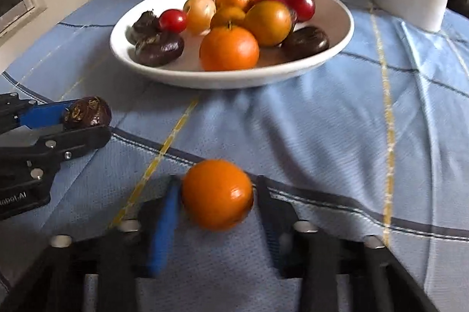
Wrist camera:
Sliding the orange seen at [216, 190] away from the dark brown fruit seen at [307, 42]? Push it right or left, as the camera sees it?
left

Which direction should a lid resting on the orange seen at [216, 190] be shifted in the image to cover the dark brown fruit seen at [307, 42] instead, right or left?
right

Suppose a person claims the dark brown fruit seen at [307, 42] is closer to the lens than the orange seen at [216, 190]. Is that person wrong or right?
wrong

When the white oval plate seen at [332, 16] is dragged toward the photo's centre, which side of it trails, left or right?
right

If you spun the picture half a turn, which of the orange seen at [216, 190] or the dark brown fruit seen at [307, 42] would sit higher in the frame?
the orange

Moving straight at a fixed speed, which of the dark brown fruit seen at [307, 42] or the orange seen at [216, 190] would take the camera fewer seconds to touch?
the orange

